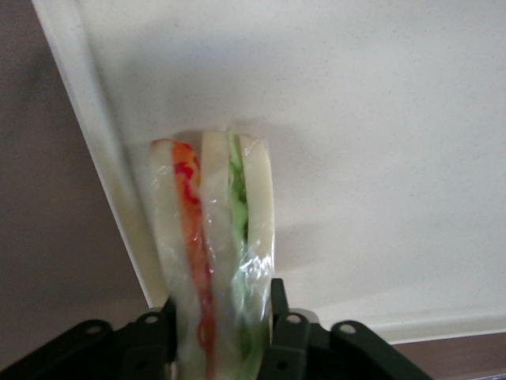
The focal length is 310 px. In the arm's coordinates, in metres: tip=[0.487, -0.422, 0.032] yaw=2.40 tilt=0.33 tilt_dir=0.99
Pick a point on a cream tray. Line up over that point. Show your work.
Cream tray: pixel (379, 158)
Where the gripper would land: (232, 254)
Offset right in the picture ≈ 0.081 m
Offset up in the picture ≈ 0.062 m
Picture right, in the arm's axes = (cos(yaw), sin(yaw)) = (cos(2.40), sin(2.40)) = (-0.737, 0.675)
Picture up, in the arm's axes = (-sin(yaw), cos(yaw)) = (-0.675, -0.737)
Move = offset right × picture right + offset up × picture up = 0.081 × (-0.737, 0.675) + 0.062 × (-0.675, -0.737) = (-0.102, 0.009) m
Goal = tip + move = (0.487, -0.422) + (-0.102, 0.009) = (0.385, -0.413) m
Distance to move = √((-0.102)² + 0.009²) = 0.102 m
Lined up already (within 0.02 m)? 0.102 ≥ 0.02, so no
